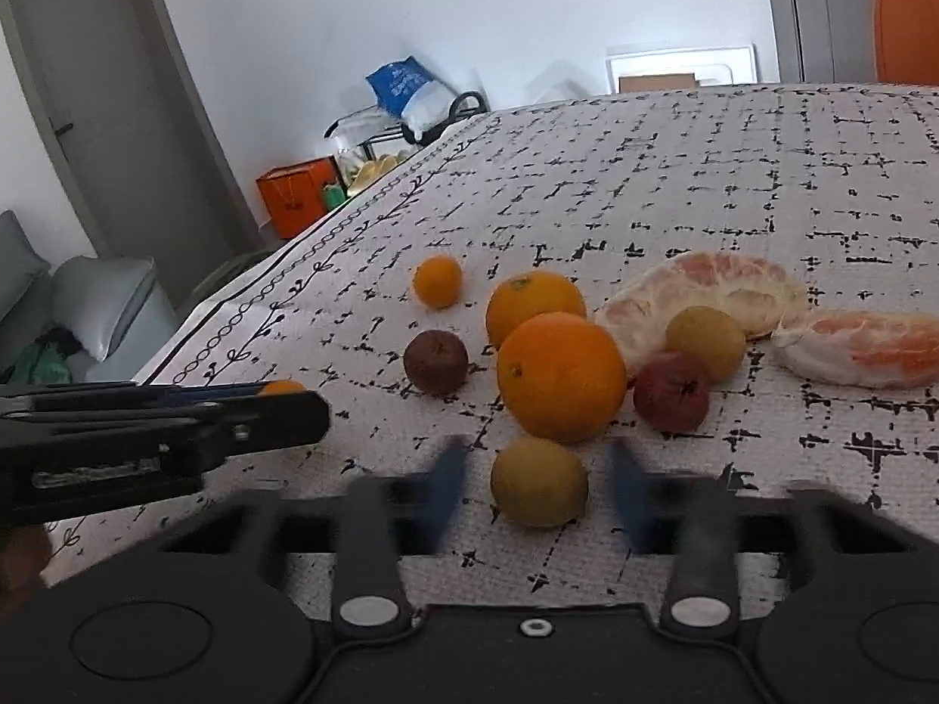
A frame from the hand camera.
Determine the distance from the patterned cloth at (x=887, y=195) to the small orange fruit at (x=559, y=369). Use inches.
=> 8.3 inches
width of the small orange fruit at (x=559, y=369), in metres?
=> 0.040 metres
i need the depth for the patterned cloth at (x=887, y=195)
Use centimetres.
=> 25.1 centimetres
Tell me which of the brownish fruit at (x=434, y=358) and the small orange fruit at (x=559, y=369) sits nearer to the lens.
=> the small orange fruit
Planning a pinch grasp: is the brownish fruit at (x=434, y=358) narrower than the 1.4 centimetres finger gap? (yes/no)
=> no
